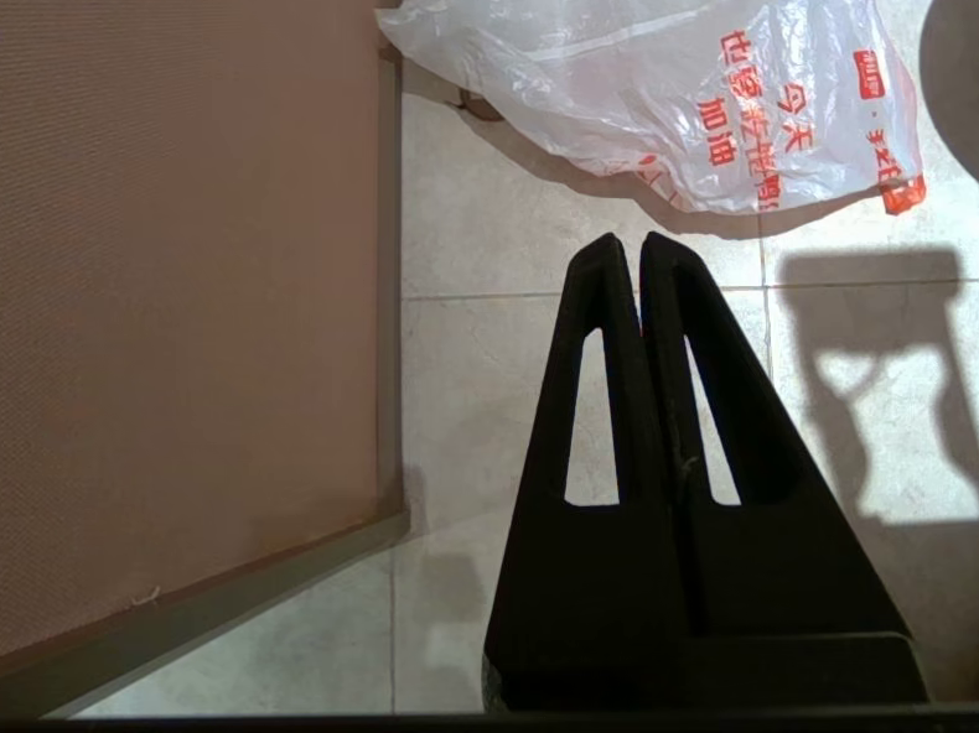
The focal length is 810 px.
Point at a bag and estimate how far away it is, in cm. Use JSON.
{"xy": [645, 4], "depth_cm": 65.3}
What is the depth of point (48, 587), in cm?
28.8
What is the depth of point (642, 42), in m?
0.628
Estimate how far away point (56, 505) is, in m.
0.293
